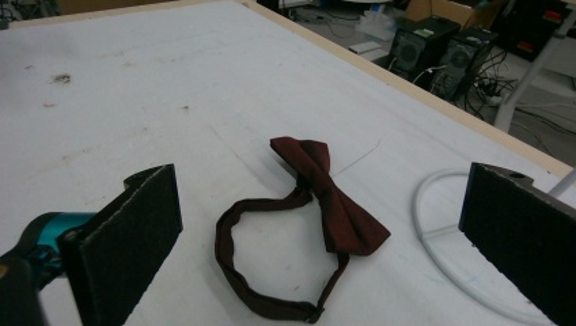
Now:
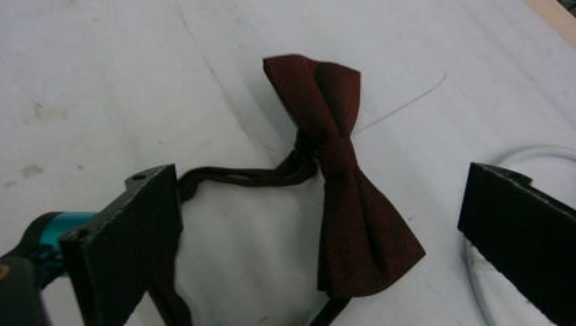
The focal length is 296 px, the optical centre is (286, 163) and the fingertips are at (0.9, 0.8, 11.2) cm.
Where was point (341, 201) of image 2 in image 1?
[330, 205]
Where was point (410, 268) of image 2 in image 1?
[383, 242]
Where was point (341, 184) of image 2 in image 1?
[328, 195]
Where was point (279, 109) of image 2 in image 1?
[281, 170]
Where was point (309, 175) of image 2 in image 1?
[308, 200]
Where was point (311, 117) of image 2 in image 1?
[303, 165]
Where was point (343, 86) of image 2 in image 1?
[318, 149]
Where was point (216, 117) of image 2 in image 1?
[244, 179]
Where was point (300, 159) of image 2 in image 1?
[301, 189]
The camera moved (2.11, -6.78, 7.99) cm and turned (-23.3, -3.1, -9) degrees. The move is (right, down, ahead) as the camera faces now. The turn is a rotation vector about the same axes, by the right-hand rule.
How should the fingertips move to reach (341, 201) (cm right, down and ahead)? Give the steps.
Match in image 1: (330, 205)
Lens distortion: small
Corrected for the turn = (330, 205) rotated by (23.3, 3.1, 9) degrees = (350, 91)
Shift in y = 91 - 201 = -110 px
Pixels from centre = 91 - 163 = -72 px
Depth = (focal length * move down - pixels from centre * move ahead) / shift = (296 * (-6.78) - (-72) * 7.99) / (-110) = (-2006.88 - (-575.28)) / (-110) = -1431.6 / (-110) = 13.0 cm
Right of the camera = (x - centre x) * depth / focal length = (341 - 286) * 13.0 / 296 = 2.4 cm
Down from the camera = (y - centre y) * depth / focal length = (201 - 163) * 13.0 / 296 = 1.7 cm
From the fingertips = (right, down, depth) - fingertips = (2.4, 1.7, 13.0) - (0.9, 0.8, 11.2) = (1.5, 0.9, 1.8) cm
Between the fingers? no
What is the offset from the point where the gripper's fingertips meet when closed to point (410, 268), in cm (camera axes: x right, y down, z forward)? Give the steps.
Match in image 1: (383, 242)
Lens distortion: small
Corrected for the turn = (383, 242) rotated by (23.3, 3.1, 9) degrees = (394, 136)
Shift in y = 136 - 268 = -132 px
Pixels from centre = 136 - 163 = -27 px
Depth = (focal length * move down - pixels from centre * move ahead) / shift = (296 * (-6.78) - (-27) * 7.99) / (-132) = (-2006.88 - (-215.73)) / (-132) = -1791.15 / (-132) = 13.6 cm
Right of the camera = (x - centre x) * depth / focal length = (410 - 286) * 13.6 / 296 = 5.7 cm
Down from the camera = (y - centre y) * depth / focal length = (268 - 163) * 13.6 / 296 = 4.8 cm
From the fingertips = (right, down, depth) - fingertips = (5.7, 4.8, 13.6) - (0.9, 0.8, 11.2) = (4.8, 4.0, 2.4) cm
Between the fingers? no
